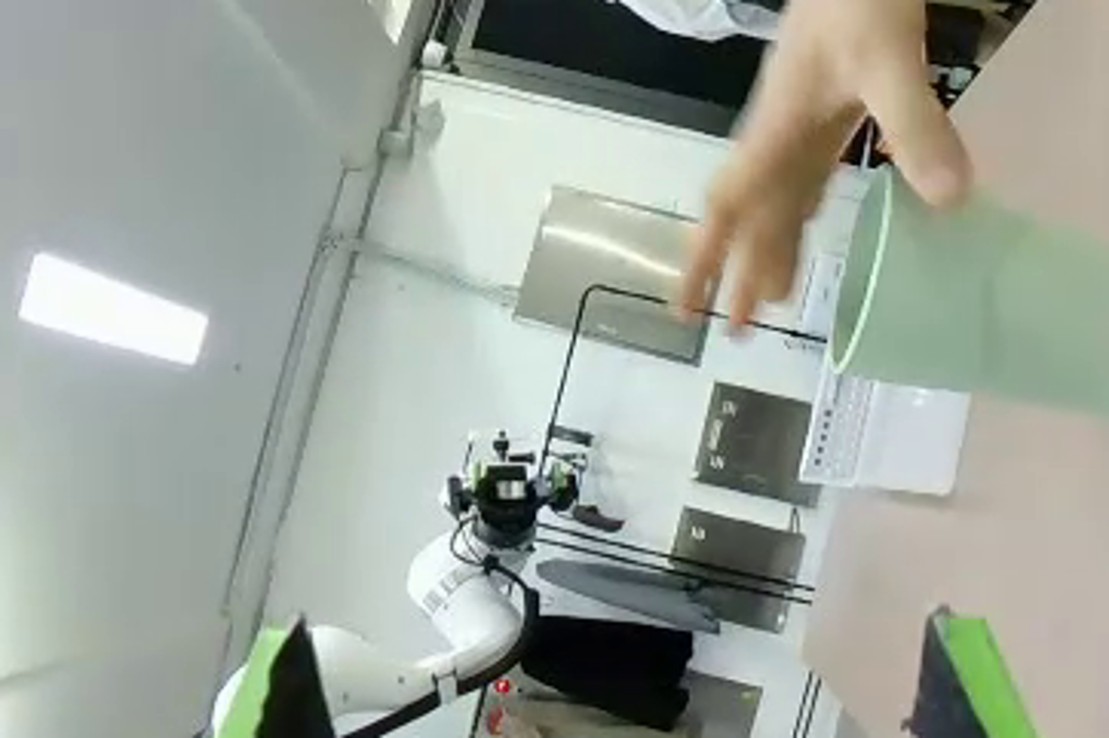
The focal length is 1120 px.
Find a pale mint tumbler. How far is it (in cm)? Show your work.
Location: (978, 298)
Endpoints: (1018, 400), (1062, 228)
Size in the image = sqrt((1062 - 1018)**2 + (400 - 228)**2) = 178 px
Real size ~ 7.0 cm
Depth = focal length * real size / size in the image = 1120 * 7.0 / 178 = 44.0 cm
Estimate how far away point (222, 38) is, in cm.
288.3
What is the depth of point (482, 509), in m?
1.269
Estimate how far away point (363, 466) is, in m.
4.143
